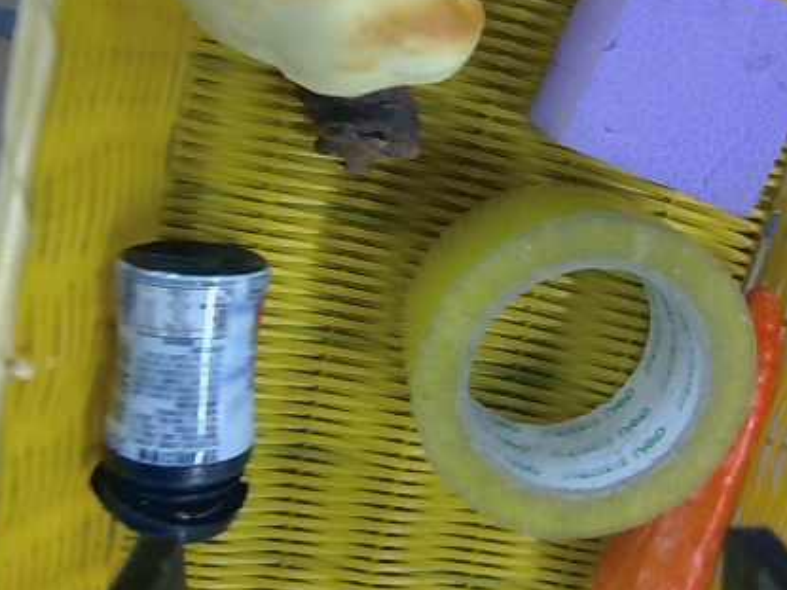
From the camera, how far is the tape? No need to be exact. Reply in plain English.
The tape sits about 296 millimetres away.

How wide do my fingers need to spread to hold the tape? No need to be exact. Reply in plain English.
Something like 115 millimetres.

